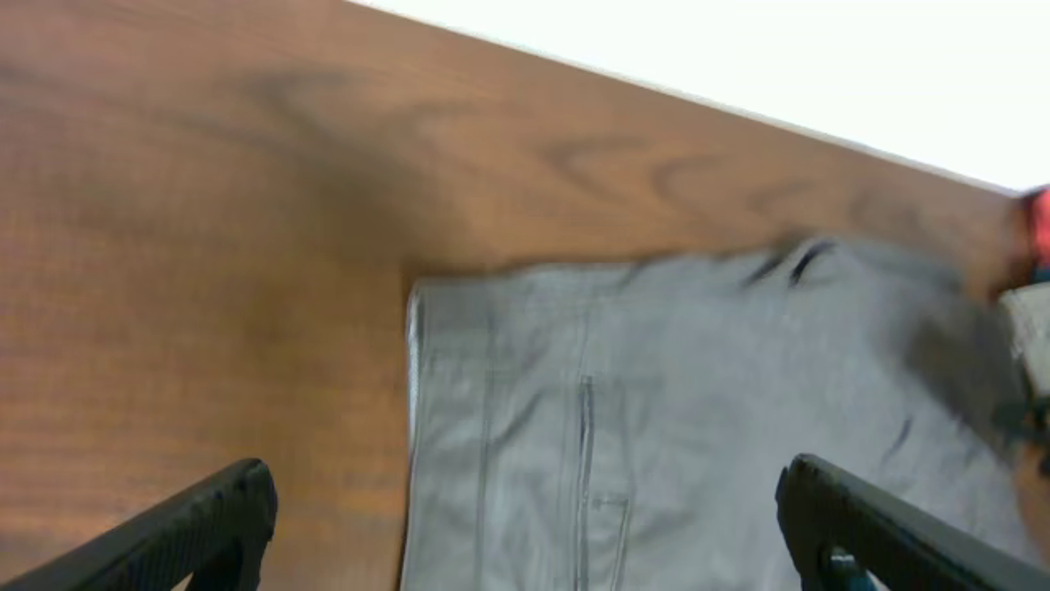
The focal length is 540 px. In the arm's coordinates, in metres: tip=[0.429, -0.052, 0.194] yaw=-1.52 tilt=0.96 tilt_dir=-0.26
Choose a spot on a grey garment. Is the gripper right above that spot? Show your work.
Grey garment: pixel (629, 386)
Going straight down, the gripper lands at: (358, 522)
Gap right in the picture: about 0.164 m
Gap up in the picture: about 0.089 m
Picture right, in the arm's axes = (cos(yaw), sin(yaw)) = (cos(-1.52), sin(-1.52)) = (0.051, -0.999)
Picture up, in the arm's axes = (-sin(yaw), cos(yaw)) = (0.999, 0.051)
Move = gap right * picture right + gap up * picture up = 0.164 * (0.051, -0.999) + 0.089 * (0.999, 0.051) = (0.097, -0.159) m
New position = tip + move = (0.429, -0.052) + (0.097, -0.159) = (0.526, -0.211) m
Length of the move = sqrt(0.097^2 + (-0.159)^2) = 0.186 m
Lined up (within 0.02 m)? 0.186 >= 0.02, so no
